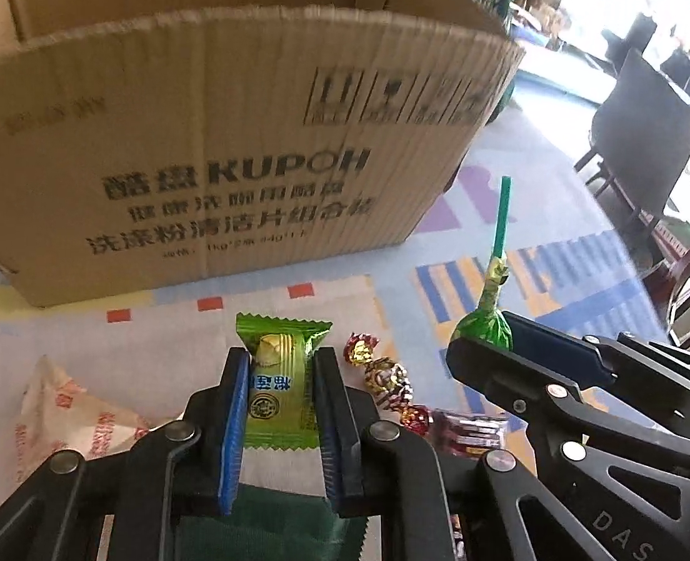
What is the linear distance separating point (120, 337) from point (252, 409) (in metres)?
0.100

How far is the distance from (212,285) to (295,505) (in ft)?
0.390

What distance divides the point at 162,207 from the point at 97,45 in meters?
0.072

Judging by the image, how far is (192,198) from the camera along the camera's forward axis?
0.133 meters

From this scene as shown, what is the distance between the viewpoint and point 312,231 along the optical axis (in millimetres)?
187

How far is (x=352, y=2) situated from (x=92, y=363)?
27.0 centimetres

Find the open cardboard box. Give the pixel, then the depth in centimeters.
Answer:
[210, 136], 11.0 centimeters

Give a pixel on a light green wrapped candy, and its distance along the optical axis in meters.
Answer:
(279,386), 0.116 meters

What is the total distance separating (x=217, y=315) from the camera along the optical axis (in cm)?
18.8

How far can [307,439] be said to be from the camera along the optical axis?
114mm

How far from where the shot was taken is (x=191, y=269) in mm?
180

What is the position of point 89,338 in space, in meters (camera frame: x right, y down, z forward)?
(-0.127, 0.031, 0.161)

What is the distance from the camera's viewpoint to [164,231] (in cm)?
14.4

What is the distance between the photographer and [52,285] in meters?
0.144

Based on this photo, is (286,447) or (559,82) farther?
(559,82)

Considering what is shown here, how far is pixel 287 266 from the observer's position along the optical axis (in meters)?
0.213

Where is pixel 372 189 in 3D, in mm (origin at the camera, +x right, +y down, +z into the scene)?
(13, -41, 171)

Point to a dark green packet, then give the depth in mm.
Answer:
(272, 543), 134 mm

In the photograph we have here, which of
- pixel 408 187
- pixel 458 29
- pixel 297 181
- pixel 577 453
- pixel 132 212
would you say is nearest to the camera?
pixel 577 453

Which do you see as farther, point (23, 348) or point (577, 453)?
point (23, 348)
